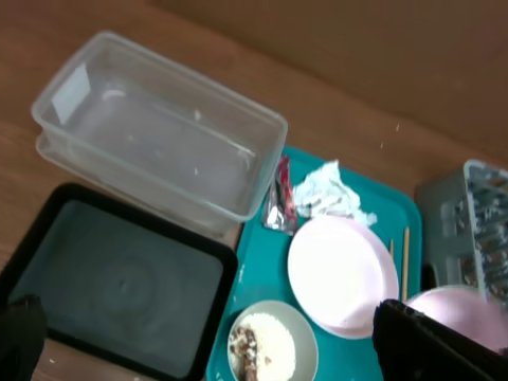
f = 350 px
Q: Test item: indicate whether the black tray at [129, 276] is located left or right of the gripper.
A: Left
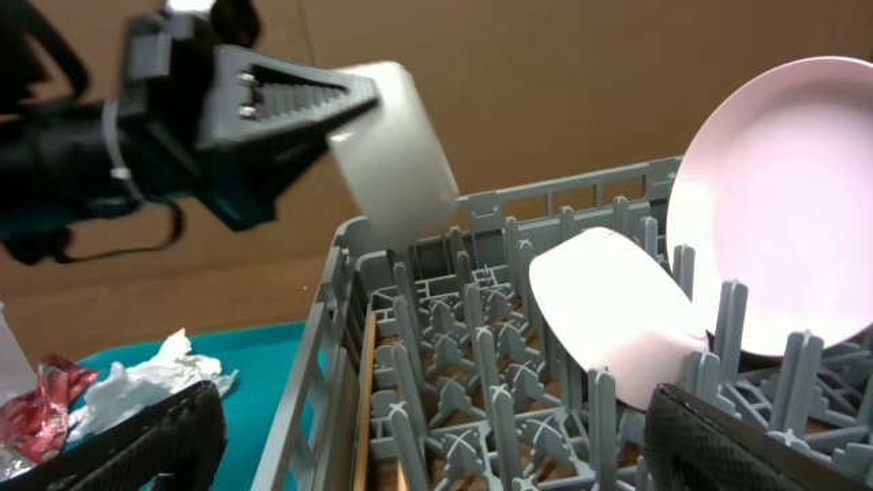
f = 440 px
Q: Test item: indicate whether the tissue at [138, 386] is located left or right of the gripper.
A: Left
